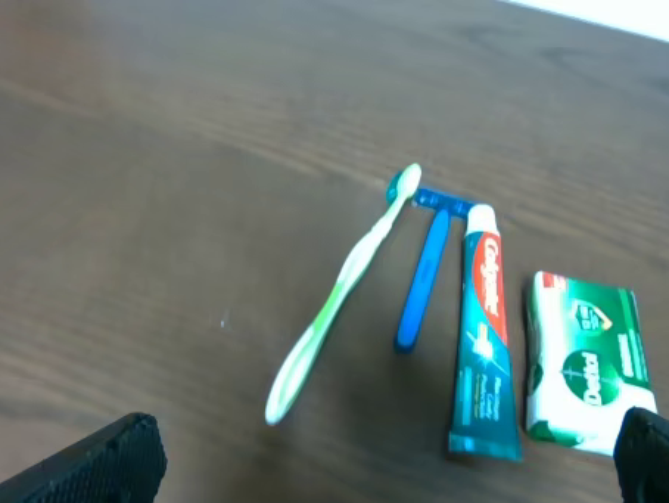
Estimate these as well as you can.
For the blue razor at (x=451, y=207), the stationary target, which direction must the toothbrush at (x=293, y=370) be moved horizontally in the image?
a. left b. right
b

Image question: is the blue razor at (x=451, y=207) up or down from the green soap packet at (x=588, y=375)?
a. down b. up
b

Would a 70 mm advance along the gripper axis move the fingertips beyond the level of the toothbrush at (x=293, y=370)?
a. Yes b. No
b

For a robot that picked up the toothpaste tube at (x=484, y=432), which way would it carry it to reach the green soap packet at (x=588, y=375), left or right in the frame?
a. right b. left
a

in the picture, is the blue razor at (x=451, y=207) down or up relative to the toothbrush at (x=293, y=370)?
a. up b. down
a

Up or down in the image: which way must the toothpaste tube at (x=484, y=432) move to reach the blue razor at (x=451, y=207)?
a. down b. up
b

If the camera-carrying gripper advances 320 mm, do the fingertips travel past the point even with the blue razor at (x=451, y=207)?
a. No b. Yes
b

